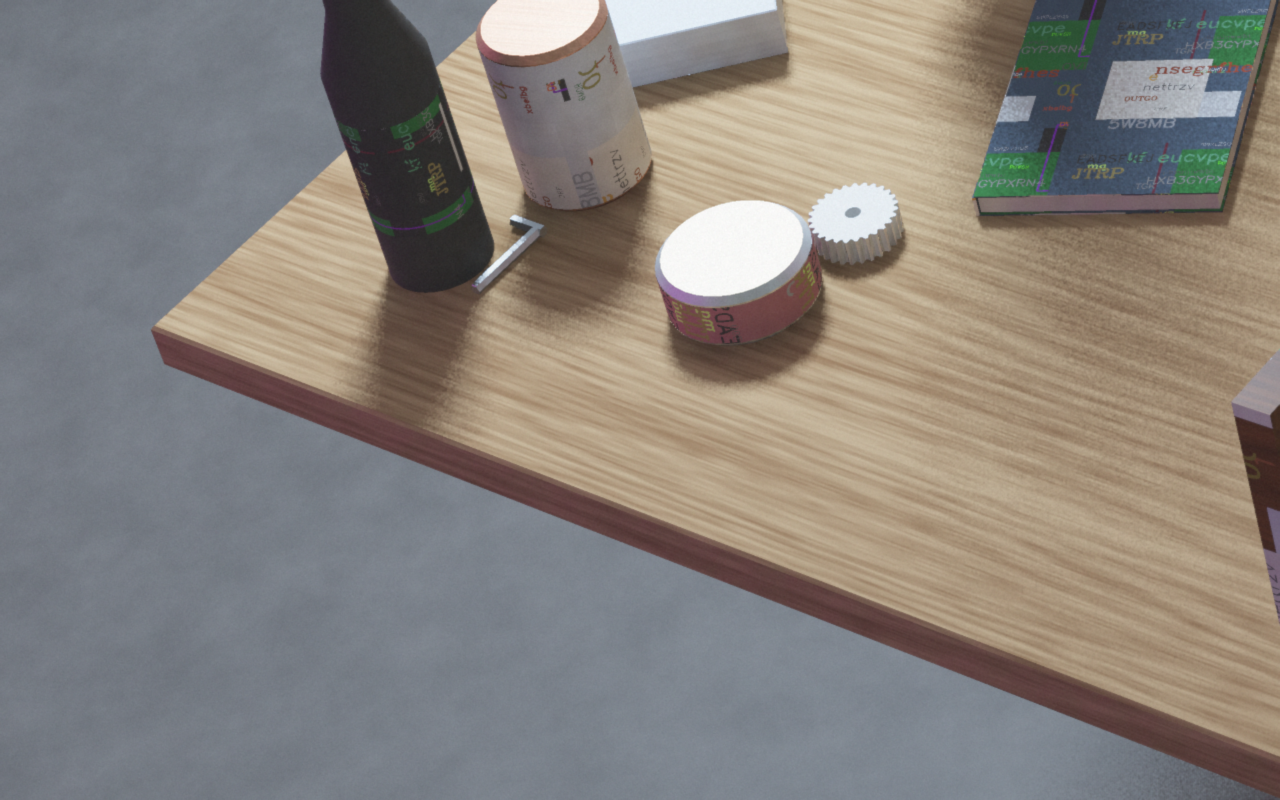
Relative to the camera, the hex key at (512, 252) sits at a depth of 272 cm.
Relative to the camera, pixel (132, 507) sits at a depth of 377 cm.
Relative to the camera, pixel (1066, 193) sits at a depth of 263 cm.
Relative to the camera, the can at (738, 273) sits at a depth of 261 cm.
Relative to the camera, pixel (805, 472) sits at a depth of 254 cm.
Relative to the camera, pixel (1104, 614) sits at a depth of 240 cm.
